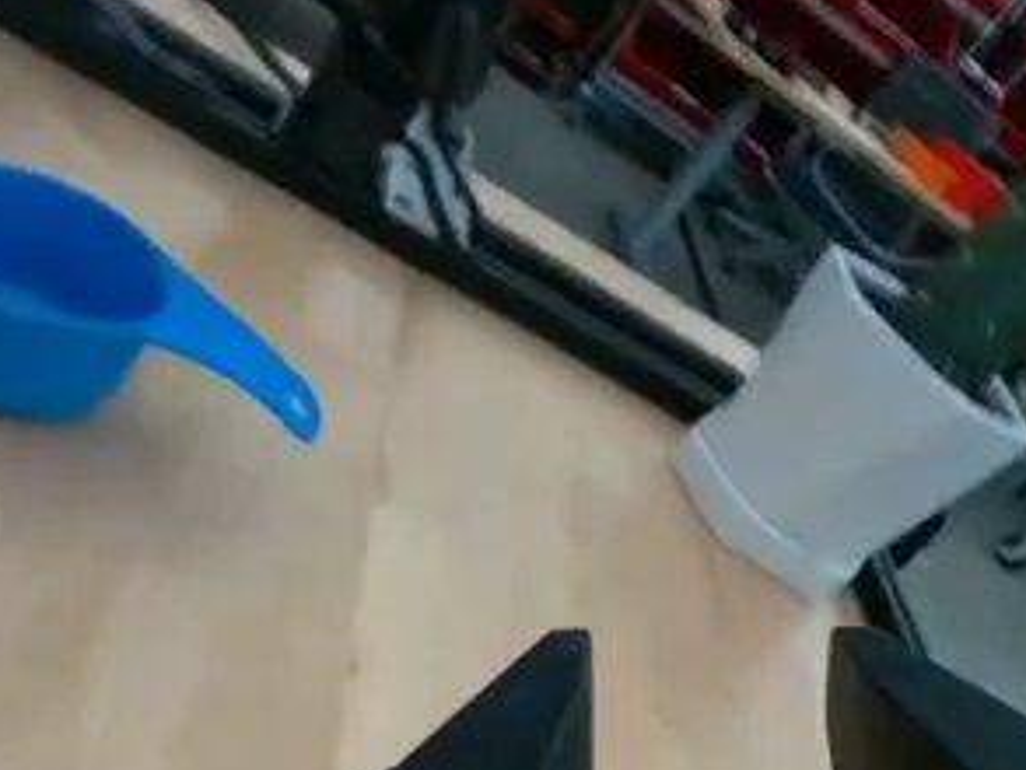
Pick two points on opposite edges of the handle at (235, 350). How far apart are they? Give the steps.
Actual span ~ 5.8 cm
Edge pixels: (164, 304), (317, 403)
Apparent span = sqrt((317 - 164)**2 + (403 - 304)**2) = 182 px
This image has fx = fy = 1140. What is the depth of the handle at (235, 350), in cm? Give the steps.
Distance = focal length * actual span / apparent span = 1140 * 5.8 / 182 = 36.3 cm
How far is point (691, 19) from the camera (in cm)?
311.2
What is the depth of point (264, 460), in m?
0.408
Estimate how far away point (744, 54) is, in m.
2.978
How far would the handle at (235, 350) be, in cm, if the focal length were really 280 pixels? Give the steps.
Distance = focal length * actual span / apparent span = 280 * 5.8 / 182 = 8.9 cm
